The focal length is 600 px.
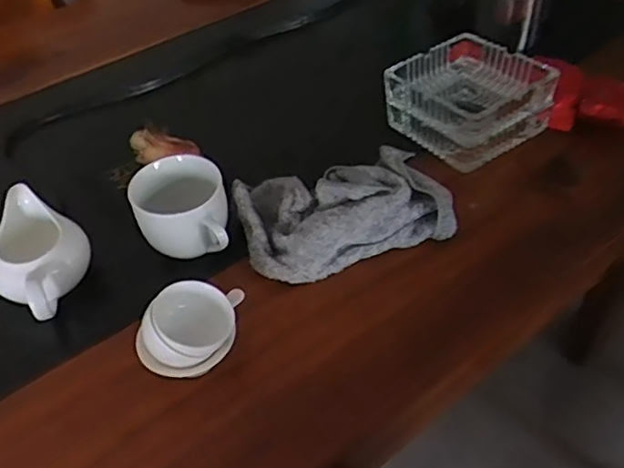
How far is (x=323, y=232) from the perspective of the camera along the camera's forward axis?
1.540 ft

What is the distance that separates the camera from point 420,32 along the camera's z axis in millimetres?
837

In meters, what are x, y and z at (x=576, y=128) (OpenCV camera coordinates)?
(0.270, -0.108, 0.611)

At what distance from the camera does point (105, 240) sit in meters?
0.538

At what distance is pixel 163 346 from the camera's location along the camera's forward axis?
0.392 m

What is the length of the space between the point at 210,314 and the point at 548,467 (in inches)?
35.60

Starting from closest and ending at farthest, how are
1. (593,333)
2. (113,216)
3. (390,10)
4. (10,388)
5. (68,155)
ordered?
(10,388) < (113,216) < (68,155) < (390,10) < (593,333)

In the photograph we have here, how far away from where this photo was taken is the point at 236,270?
507 mm

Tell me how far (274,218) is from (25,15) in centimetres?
126.2

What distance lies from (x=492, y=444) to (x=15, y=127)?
0.935 metres

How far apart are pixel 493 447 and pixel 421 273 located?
0.730 meters

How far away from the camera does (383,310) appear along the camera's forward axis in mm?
480

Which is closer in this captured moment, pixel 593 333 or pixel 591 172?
pixel 591 172

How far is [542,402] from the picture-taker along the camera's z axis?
1214 mm

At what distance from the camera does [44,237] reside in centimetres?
47.4

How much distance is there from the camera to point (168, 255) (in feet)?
1.655

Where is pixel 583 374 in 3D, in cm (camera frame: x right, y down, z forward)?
(52.4, 27.2, 115.1)

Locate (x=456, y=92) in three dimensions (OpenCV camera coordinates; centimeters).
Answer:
(15.6, -15.2, 64.2)

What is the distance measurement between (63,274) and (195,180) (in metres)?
0.128

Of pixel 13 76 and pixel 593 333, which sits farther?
pixel 593 333

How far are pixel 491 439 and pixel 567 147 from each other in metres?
0.673

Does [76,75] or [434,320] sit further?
[76,75]

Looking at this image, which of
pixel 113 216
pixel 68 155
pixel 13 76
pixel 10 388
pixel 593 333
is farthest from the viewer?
pixel 593 333
